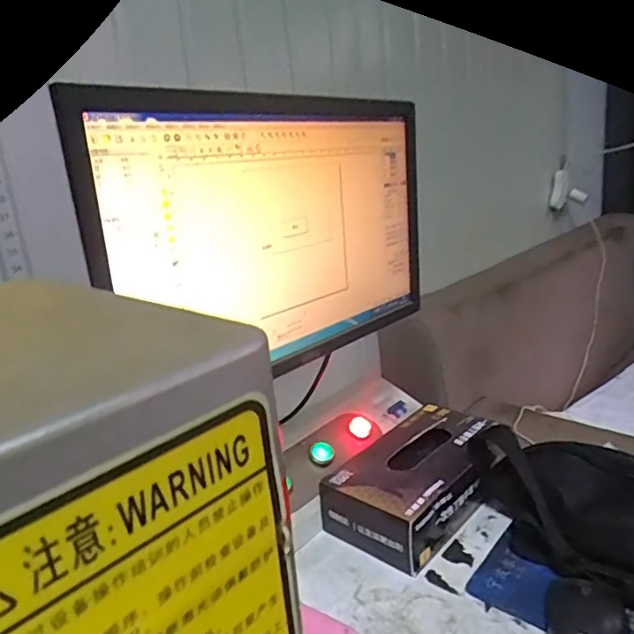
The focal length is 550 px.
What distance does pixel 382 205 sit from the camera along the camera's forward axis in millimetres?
644

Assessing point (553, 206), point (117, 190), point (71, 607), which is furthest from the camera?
point (553, 206)

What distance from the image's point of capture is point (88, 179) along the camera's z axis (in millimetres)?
377

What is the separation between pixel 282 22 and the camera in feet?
2.643

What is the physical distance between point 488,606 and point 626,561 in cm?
12.8

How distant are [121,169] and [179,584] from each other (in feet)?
1.174

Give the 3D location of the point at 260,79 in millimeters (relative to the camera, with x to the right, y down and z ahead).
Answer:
(-85, -355, 827)

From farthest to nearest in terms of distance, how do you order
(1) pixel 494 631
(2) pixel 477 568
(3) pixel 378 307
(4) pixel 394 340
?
(4) pixel 394 340, (3) pixel 378 307, (2) pixel 477 568, (1) pixel 494 631

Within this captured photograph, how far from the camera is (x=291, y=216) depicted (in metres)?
0.530

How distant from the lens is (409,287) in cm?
69.8

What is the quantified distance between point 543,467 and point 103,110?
20.12 inches

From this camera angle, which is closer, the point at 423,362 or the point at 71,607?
the point at 71,607

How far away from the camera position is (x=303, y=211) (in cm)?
54.0

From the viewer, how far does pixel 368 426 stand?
0.729 metres

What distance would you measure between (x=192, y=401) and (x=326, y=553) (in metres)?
0.545

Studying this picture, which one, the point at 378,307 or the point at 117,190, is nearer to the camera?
the point at 117,190

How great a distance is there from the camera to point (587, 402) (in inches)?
55.44

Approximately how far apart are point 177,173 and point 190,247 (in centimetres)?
5.9

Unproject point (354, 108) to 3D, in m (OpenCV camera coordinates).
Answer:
(0.038, -0.214, 0.568)

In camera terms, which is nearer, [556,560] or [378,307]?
[556,560]

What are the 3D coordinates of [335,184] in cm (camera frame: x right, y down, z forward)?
(2.0, -13.8, 57.7)

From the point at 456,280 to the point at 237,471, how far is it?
3.795ft

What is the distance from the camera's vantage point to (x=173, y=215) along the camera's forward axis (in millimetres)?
435
